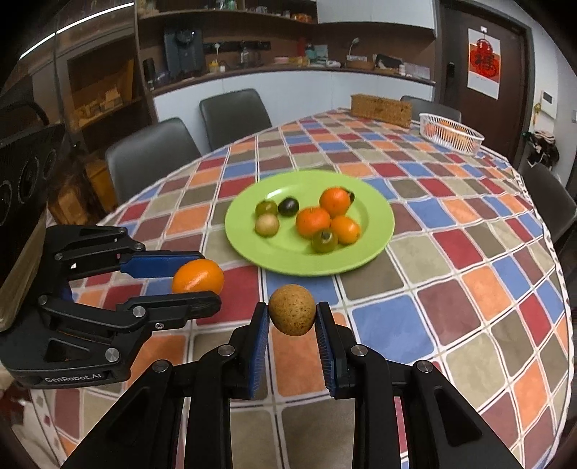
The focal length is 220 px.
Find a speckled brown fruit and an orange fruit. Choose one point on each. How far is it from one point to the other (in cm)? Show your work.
Speckled brown fruit: at (291, 303), depth ≈ 11.1 cm
Orange fruit: at (201, 274), depth ≈ 12.3 cm
Gap across the image ≈ 5.5 cm
Depth gap = 12.3 - 11.1 = 1.2 cm
Straight-line distance = √(gap across the image² + depth gap²) = √(5.5² + 1.2²) = 5.6 cm
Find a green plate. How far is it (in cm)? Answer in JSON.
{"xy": [285, 253], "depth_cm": 24.1}
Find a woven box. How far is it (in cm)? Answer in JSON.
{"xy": [367, 106], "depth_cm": 72.8}
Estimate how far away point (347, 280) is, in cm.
22.5
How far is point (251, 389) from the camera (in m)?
0.065
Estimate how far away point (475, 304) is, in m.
0.181
